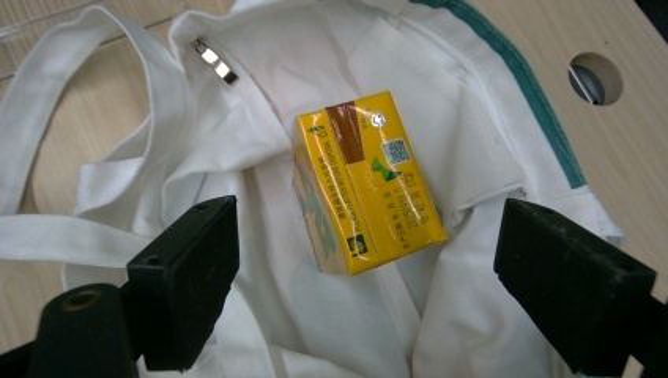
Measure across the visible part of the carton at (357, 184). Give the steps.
Actual span ≈ 6.2 cm
Edges: (329, 107), (387, 262)
Span in the image = √((387 - 329)² + (262 - 107)²) = 165 px
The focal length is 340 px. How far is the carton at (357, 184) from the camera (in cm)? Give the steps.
Distance from the camera = focal length · actual span / span in the image = 340 · 6.2 / 165 = 12.8 cm
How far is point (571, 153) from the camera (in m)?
0.181
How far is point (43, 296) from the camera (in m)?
0.204
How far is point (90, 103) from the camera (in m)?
0.233
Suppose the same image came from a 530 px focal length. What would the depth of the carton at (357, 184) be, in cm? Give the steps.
Distance from the camera = focal length · actual span / span in the image = 530 · 6.2 / 165 = 19.9 cm
